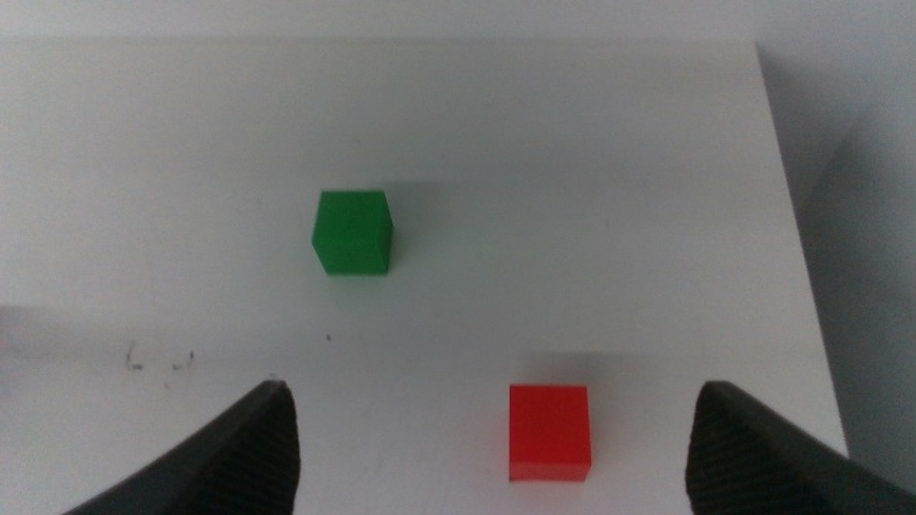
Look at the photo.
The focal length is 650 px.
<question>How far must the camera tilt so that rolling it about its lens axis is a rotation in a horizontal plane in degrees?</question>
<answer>30</answer>
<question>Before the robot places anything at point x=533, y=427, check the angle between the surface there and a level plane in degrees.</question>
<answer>1</answer>
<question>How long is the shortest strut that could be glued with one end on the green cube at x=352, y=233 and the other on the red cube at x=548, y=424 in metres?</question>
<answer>0.14</answer>
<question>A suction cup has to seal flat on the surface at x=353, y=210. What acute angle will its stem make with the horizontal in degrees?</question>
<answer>89</answer>
